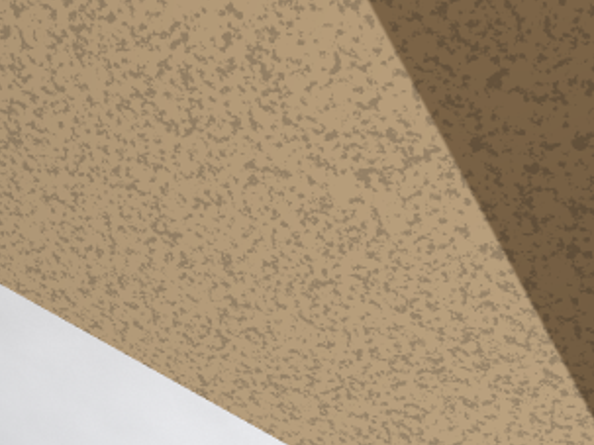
Input: Check: the box at pixel (x=351, y=91) nearer than 0.046 m to camera?
[A] No
[B] Yes
Output: [A] No
Input: How far does the camera sit from point (x=538, y=20)?
[A] 0.089 m
[B] 0.135 m
[C] 0.204 m
[D] 0.059 m
Output: [A] 0.089 m
Input: So how far away from us is point (x=561, y=187) in this picture?
[A] 0.047 m
[B] 0.102 m
[C] 0.486 m
[D] 0.223 m
Output: [B] 0.102 m
Input: between point (x=120, y=414) and point (x=177, y=22) which is further from camera
[A] point (x=120, y=414)
[B] point (x=177, y=22)
Output: [A] point (x=120, y=414)
Input: Depth estimate for point (x=479, y=314), please.
[A] 0.076 m
[B] 0.121 m
Output: [B] 0.121 m
